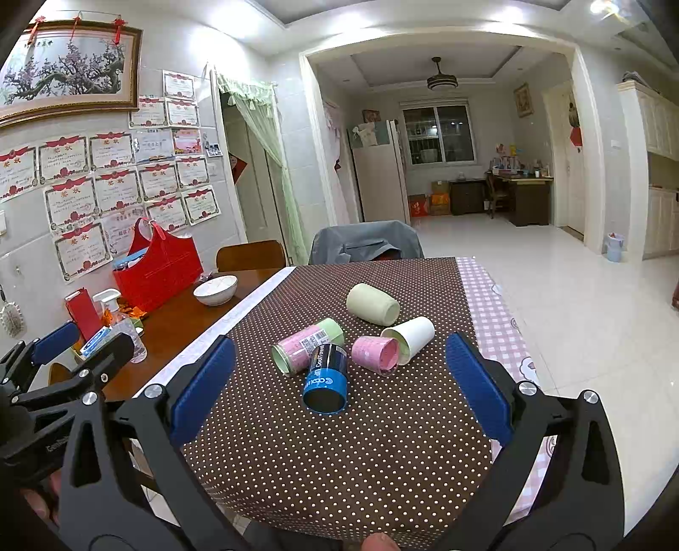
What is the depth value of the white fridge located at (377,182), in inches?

about 153.9 in

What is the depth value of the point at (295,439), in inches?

about 12.4 in

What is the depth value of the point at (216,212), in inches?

about 62.0 in

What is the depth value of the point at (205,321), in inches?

about 28.4 in

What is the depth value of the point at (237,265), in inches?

about 50.9 in

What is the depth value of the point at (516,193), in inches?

about 122.9 in

